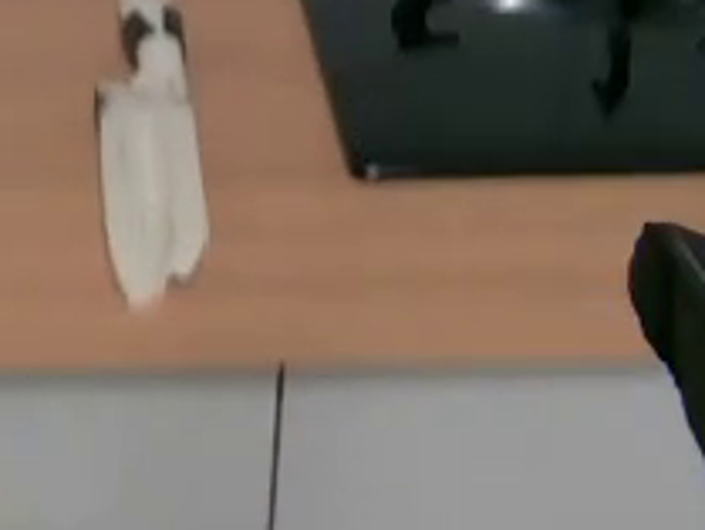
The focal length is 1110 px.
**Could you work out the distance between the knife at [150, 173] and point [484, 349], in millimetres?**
Around 146mm.

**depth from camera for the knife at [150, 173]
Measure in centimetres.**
Around 43.6cm.

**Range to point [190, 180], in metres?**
Around 0.441m.

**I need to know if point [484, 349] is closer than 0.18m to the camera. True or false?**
False.

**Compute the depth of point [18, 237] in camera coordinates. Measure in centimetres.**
Around 41.5cm.

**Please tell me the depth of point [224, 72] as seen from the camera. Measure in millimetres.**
Around 531mm.

